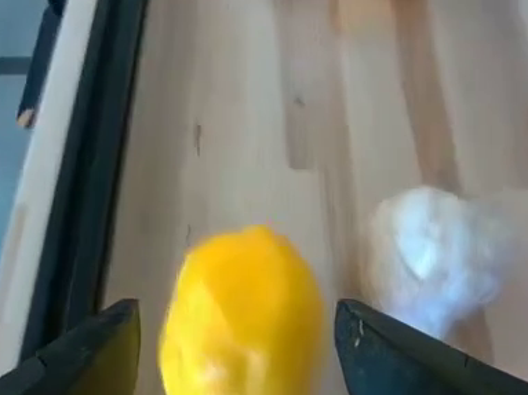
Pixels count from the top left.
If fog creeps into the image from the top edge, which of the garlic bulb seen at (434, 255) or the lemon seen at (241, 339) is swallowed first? the garlic bulb
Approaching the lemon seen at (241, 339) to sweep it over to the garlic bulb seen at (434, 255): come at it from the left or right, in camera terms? left
